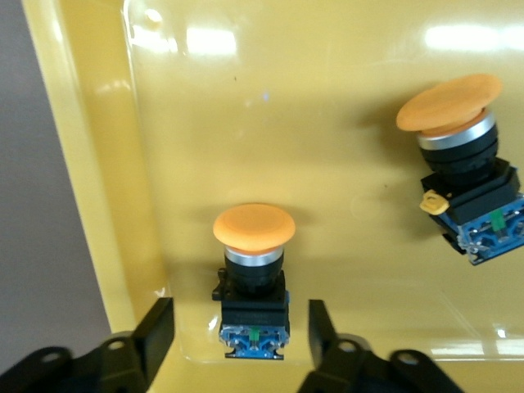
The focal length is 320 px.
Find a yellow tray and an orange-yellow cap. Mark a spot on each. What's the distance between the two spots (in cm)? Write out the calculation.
Yellow tray: pixel (197, 108), depth ≈ 16.1 cm
Orange-yellow cap: pixel (251, 228), depth ≈ 15.8 cm
Gap across the image ≈ 6.7 cm
Depth gap = 16.1 - 15.8 = 0.3 cm
Total distance = √(gap across the image² + depth gap²) = √(6.7² + 0.3²) = 6.7 cm
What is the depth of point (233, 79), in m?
0.156
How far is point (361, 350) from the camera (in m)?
0.109
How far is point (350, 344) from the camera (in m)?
0.111
